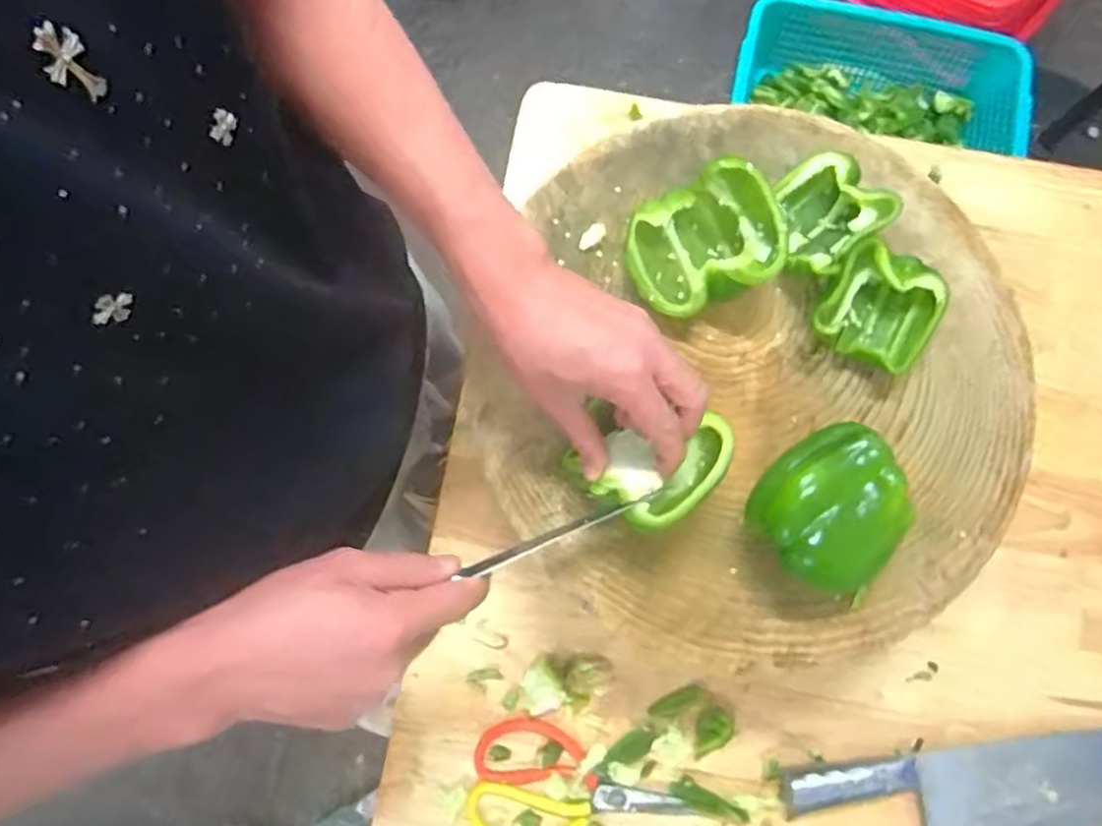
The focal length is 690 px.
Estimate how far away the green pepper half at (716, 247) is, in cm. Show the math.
Endpoints: (629, 276), (778, 204)
Real size ≈ 11.8 cm
Apparent size = √((778 − 629)² + (276 − 204)²) = 165 px
Depth = focal length × real size ÷ apparent size = 690 × 11.8 ÷ 165 = 49.3 cm
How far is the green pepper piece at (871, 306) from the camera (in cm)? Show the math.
Endpoints: (912, 256), (852, 359)
Real size ≈ 8.5 cm
Apparent size = √((912 − 852)² + (359 − 256)²) = 119 px
Depth = focal length × real size ÷ apparent size = 690 × 8.5 ÷ 119 = 49.3 cm
